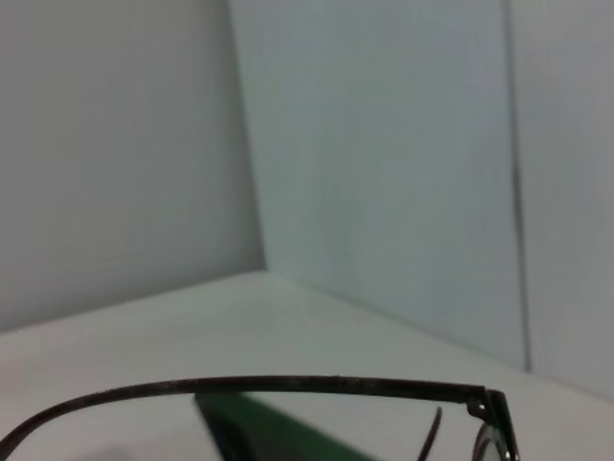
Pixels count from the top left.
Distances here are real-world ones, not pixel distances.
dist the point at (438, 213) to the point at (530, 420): 18.7 cm.
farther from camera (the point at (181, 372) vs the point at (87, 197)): The point at (87, 197).
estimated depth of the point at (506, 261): 61.7 cm.
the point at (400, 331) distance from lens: 74.0 cm.
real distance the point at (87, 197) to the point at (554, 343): 49.3 cm.
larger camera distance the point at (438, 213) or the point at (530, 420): The point at (438, 213).
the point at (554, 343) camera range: 59.7 cm.
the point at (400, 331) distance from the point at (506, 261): 15.6 cm.
